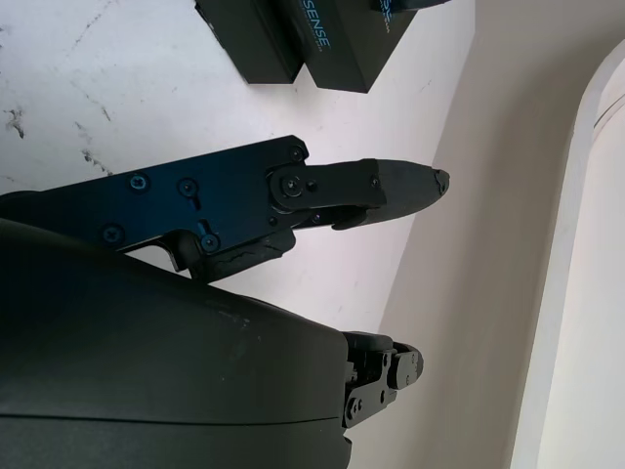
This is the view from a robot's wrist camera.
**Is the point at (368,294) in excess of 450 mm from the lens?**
Yes.

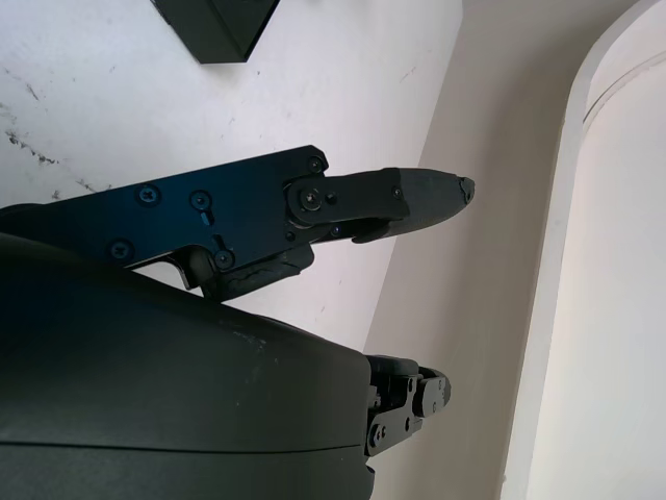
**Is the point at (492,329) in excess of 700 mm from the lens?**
Yes.

